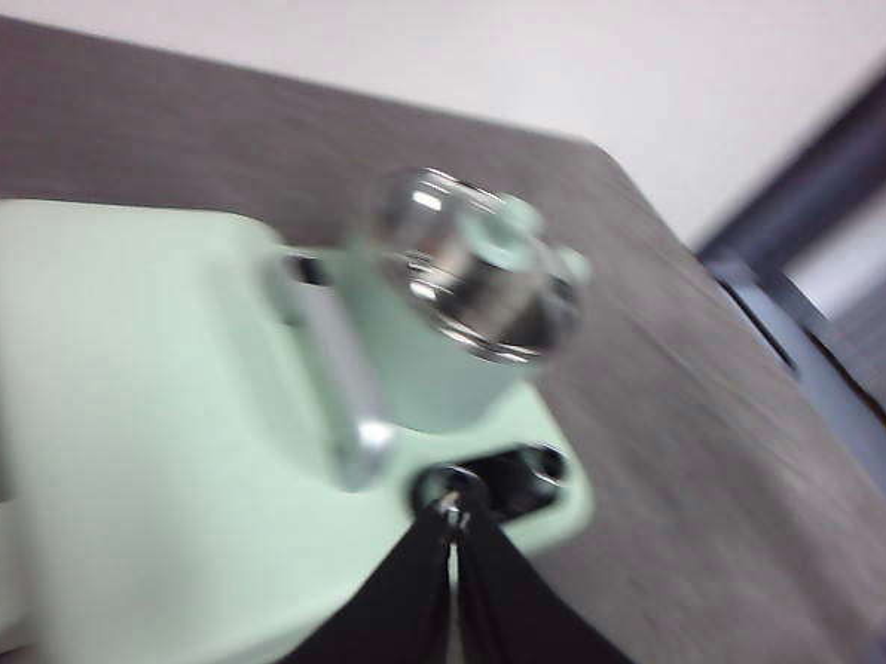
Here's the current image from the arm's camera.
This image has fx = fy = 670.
How far do I need to slide sideways to line up with the pot at <442, 342>? 0.7 centimetres to the left
From the fingertips, how far forward (along the gripper axis) is the pot at <442, 342>? ~24.8 centimetres
